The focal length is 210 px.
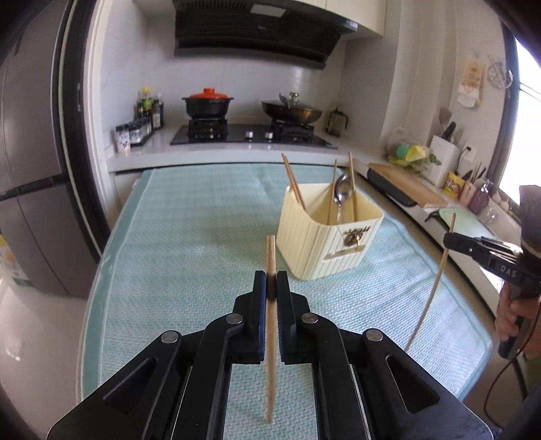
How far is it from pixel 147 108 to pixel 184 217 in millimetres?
820

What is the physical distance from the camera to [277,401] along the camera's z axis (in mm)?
190

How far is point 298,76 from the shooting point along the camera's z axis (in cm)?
106.8

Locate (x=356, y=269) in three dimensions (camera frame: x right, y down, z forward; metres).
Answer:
(0.179, 0.092, 0.396)

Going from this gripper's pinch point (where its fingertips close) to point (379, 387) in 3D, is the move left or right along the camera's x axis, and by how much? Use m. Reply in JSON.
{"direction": "right", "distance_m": 0.032}

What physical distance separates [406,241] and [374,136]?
735 mm

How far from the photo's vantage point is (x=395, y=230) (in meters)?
0.522

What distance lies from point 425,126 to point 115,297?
53.09 inches

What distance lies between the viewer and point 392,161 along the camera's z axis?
917 millimetres

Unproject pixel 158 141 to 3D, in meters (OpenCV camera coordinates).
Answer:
(-0.472, -0.350, 0.752)

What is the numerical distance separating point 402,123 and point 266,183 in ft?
2.942

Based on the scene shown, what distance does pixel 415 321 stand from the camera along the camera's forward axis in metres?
0.291

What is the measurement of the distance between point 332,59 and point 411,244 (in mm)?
1270

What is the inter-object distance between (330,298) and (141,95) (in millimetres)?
1232

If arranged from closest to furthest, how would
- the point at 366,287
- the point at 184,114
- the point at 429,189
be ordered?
the point at 366,287, the point at 429,189, the point at 184,114

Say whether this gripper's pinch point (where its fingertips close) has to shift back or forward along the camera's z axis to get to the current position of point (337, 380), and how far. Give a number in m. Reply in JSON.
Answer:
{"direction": "back", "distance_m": 0.086}

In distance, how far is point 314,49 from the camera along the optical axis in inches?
33.84

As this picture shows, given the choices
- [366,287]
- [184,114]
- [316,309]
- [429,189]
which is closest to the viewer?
[316,309]

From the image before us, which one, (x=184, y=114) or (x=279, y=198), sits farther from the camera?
(x=184, y=114)

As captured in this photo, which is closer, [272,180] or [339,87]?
[272,180]

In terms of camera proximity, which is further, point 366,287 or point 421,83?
point 421,83

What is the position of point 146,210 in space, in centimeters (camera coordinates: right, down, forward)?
(-30.9, -3.5, 46.4)

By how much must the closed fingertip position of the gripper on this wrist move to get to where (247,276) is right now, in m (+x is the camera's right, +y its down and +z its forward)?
(-0.037, 0.056, 0.222)

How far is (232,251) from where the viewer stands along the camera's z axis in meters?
0.395

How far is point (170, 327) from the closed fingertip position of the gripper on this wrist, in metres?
0.219

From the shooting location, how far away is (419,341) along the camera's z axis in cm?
25.5

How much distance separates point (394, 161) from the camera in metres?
0.906
